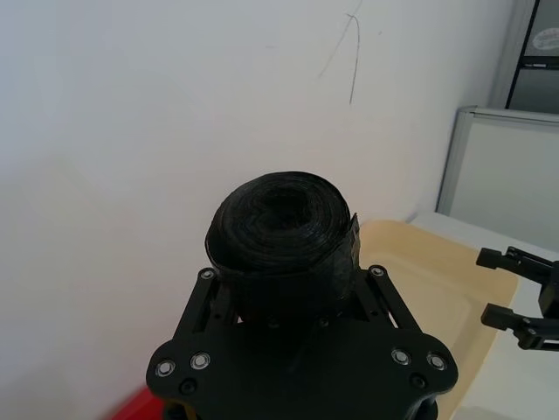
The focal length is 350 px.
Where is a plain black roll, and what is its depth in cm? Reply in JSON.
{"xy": [282, 238], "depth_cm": 11.0}
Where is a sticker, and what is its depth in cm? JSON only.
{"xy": [542, 39], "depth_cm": 87.1}
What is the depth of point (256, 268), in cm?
10.7
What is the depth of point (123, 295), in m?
0.31
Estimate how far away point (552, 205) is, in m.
0.77
